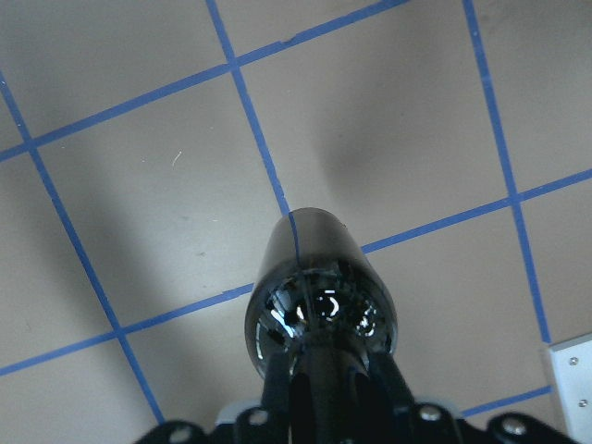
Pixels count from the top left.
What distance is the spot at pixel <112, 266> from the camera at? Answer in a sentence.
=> In camera coordinates, the spot at pixel <112, 266> has a depth of 0.498 m.
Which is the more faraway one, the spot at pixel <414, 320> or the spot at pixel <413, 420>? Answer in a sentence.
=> Measured from the camera, the farther of the spot at pixel <414, 320> and the spot at pixel <413, 420> is the spot at pixel <414, 320>.
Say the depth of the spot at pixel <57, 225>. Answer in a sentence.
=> The camera is separated from the spot at pixel <57, 225> by 0.487 m.
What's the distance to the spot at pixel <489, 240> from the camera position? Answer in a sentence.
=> The camera's distance to the spot at pixel <489, 240> comes out to 0.486 m.
